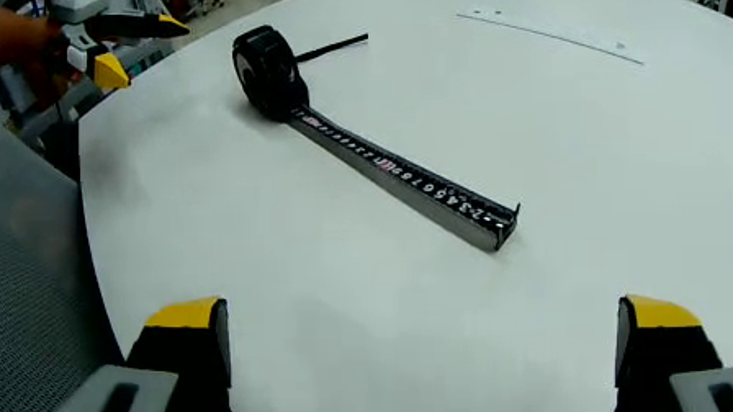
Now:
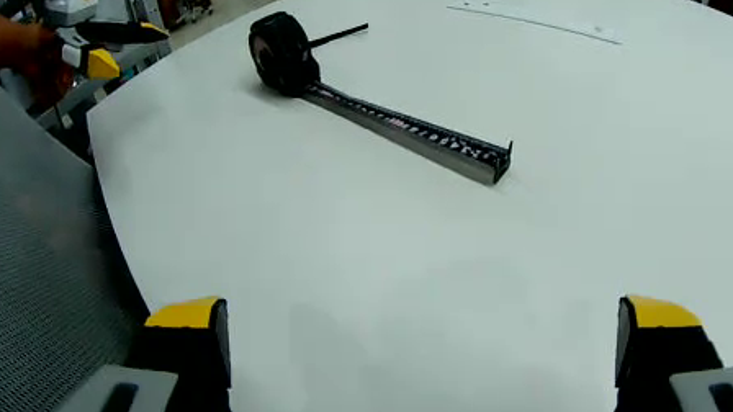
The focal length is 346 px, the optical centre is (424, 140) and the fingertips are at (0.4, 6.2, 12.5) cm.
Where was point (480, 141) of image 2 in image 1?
[483, 198]
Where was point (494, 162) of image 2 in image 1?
[497, 228]
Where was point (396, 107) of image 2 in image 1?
[390, 141]
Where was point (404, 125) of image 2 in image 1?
[396, 169]
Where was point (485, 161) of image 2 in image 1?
[486, 224]
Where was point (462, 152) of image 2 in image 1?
[460, 211]
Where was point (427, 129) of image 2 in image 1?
[422, 177]
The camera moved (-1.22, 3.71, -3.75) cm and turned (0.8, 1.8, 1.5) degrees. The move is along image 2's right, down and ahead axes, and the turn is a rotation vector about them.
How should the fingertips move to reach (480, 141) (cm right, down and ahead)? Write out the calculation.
Match in image 1: (483, 198)
Lens distortion: small
Without the rotation = (483, 198) rotated by (-0.8, -1.8, -1.5) degrees = (474, 201)
Shift in y = 201 - 141 = 60 px
Pixels from centre = 201 - 140 = 61 px
Depth = (focal length · move down - pixels from centre · move ahead) / shift = (346 · 3.71 - 61 · (-3.75)) / 60 = (1283.66 - (-228.75)) / 60 = 1512.41 / 60 = 25.2 cm
Right of the camera = (x - centre x) · depth / focal length = (480 - 424) · 25.2 / 346 = 4.1 cm
Down from the camera = (y - centre y) · depth / focal length = (141 - 140) · 25.2 / 346 = 0.1 cm
Offset = (right, down, depth) - fingertips = (4.1, 0.1, 25.2) - (0.4, 6.2, 12.5) = (3.7, -6.1, 12.7) cm
If I closed now, would that point be between the fingertips? no
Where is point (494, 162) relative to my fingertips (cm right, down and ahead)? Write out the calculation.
Match in image 1: (497, 228)
Lens distortion: small
Without the rotation = (497, 228) rotated by (-0.8, -1.8, -1.5) degrees = (488, 231)
Shift in y = 231 - 162 = 69 px
Pixels from centre = 231 - 140 = 91 px
Depth = (focal length · move down - pixels from centre · move ahead) / shift = (346 · 3.71 - 91 · (-3.75)) / 69 = (1283.66 - (-341.25)) / 69 = 1624.91 / 69 = 23.5 cm
Right of the camera = (x - centre x) · depth / focal length = (494 - 424) · 23.5 / 346 = 4.8 cm
Down from the camera = (y - centre y) · depth / focal length = (162 - 140) · 23.5 / 346 = 1.5 cm
Offset = (right, down, depth) - fingertips = (4.8, 1.5, 23.5) - (0.4, 6.2, 12.5) = (4.4, -4.7, 11.0) cm
If I closed now, would that point be between the fingertips? no
